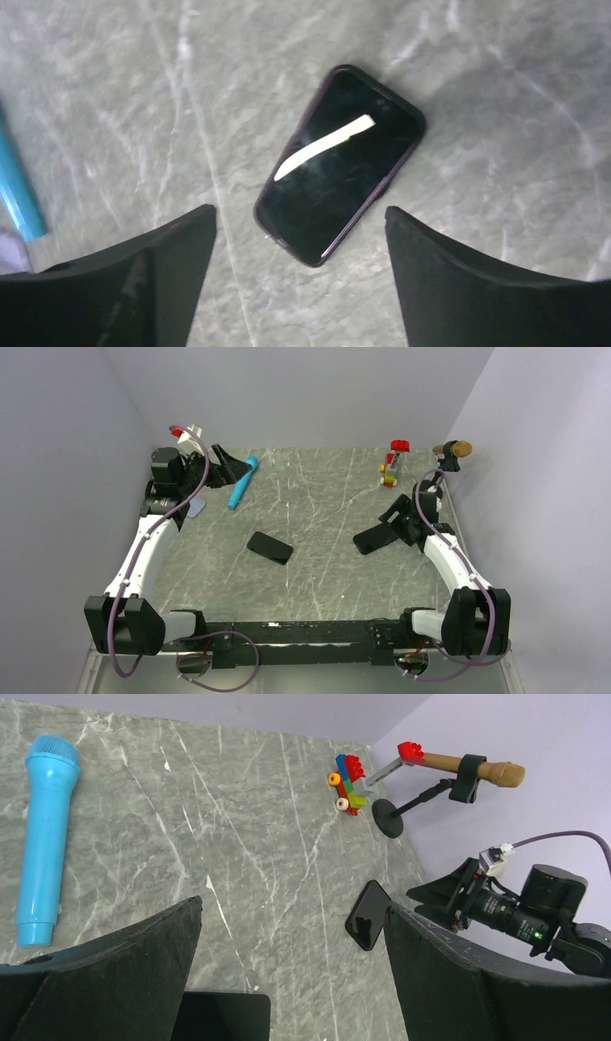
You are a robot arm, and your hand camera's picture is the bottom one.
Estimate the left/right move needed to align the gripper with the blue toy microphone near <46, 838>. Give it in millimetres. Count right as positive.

-267

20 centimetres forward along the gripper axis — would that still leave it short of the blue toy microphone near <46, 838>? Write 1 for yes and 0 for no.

0

